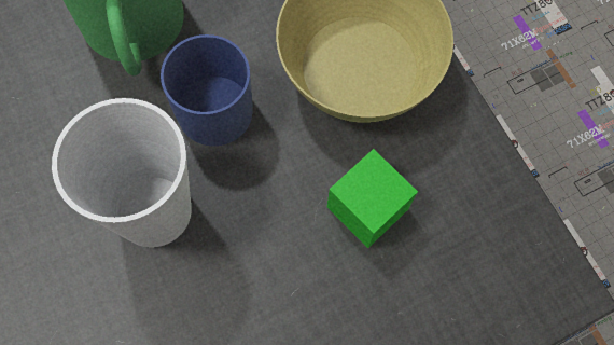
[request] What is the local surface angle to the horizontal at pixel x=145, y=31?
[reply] about 89°
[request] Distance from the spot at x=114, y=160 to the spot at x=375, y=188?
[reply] about 184 millimetres
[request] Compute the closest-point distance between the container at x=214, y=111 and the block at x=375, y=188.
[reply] about 87 millimetres
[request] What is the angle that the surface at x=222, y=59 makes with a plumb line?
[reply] about 1°
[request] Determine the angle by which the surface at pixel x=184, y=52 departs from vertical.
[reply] about 1°
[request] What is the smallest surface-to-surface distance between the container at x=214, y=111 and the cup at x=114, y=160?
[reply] about 26 millimetres
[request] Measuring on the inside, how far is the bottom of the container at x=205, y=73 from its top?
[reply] about 61 millimetres
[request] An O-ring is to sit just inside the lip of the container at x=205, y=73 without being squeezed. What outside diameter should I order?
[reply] about 59 millimetres
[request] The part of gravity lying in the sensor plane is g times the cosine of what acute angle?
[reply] about 71°
